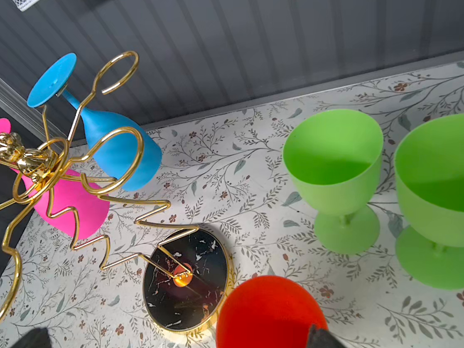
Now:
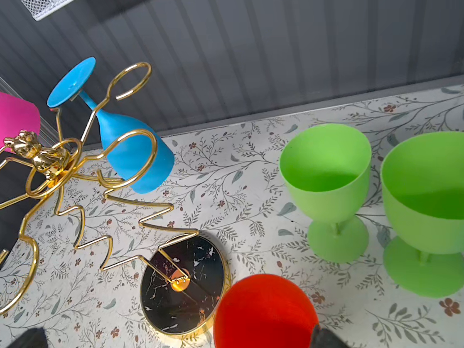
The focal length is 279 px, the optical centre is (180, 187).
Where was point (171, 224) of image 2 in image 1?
[172, 218]
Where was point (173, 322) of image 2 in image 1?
[177, 318]
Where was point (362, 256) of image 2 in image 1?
[372, 246]
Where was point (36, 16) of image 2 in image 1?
[21, 6]
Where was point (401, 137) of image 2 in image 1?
[413, 117]
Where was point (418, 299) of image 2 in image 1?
[434, 292]
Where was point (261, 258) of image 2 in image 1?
[267, 251]
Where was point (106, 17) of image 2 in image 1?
[97, 3]
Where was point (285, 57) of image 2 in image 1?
[286, 37]
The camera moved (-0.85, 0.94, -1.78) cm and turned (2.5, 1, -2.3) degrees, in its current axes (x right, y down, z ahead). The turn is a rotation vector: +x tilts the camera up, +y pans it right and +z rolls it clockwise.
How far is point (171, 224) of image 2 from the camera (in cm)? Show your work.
Match in image 1: (172, 218)
Lens distortion: small
With the camera's turn undone = (172, 218) rotated by (-2.5, -1, 2.3) degrees = (166, 230)
Shift in y = 230 − 224 = 6 px, too small to triangulate
Estimated depth ≈ 55.3 cm
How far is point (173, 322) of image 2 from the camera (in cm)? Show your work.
Match in image 1: (177, 318)
Lens distortion: small, but non-square pixels can throw off triangulation
Estimated depth ≈ 41.8 cm
